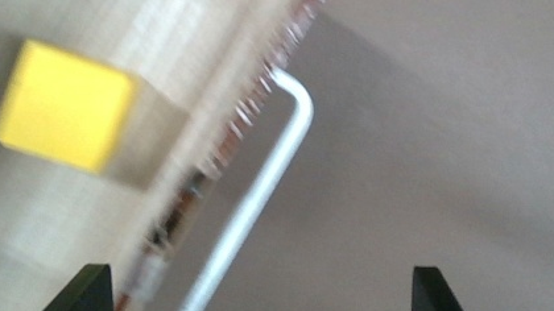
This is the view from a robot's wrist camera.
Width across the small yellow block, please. 2.3 inches.
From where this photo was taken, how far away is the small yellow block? 9.8 inches.
